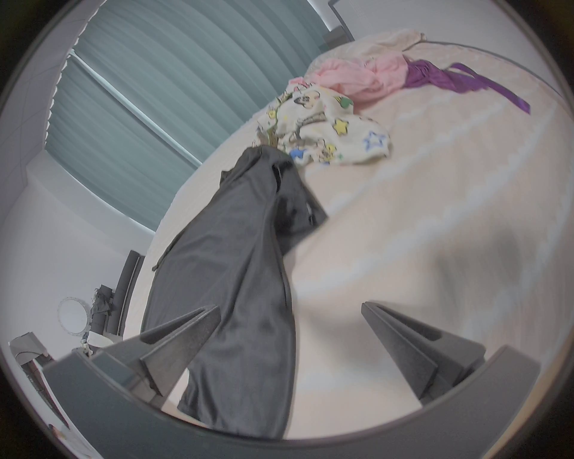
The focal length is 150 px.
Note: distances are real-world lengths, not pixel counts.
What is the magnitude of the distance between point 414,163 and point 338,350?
0.595 feet

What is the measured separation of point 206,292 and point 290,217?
17.0 cm

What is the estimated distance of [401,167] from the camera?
12.9 cm

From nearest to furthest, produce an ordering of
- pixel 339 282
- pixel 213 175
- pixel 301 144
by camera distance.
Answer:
pixel 339 282 < pixel 301 144 < pixel 213 175

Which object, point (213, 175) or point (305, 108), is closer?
point (305, 108)

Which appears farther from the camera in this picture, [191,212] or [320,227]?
[191,212]

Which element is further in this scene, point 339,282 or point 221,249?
point 221,249

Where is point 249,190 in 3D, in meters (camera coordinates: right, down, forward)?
(-0.070, -0.074, 0.280)

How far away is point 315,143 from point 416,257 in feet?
0.616

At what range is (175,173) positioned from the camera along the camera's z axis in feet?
4.960

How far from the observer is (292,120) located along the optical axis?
0.219 m

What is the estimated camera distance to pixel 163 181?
1.546 metres

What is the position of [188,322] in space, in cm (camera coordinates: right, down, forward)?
(-4.9, 4.6, 6.2)

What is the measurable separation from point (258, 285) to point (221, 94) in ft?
5.378

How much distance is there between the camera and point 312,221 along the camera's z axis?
16.0 cm

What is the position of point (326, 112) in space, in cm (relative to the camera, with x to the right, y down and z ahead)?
(5.1, -14.9, 16.5)

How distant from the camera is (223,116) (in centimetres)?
119.2

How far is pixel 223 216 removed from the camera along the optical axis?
0.295m

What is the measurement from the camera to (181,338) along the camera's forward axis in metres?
0.052

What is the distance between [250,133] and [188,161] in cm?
129.2

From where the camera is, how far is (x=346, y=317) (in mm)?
100

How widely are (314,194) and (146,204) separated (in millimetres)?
2536

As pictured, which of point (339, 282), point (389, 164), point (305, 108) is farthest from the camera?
point (305, 108)
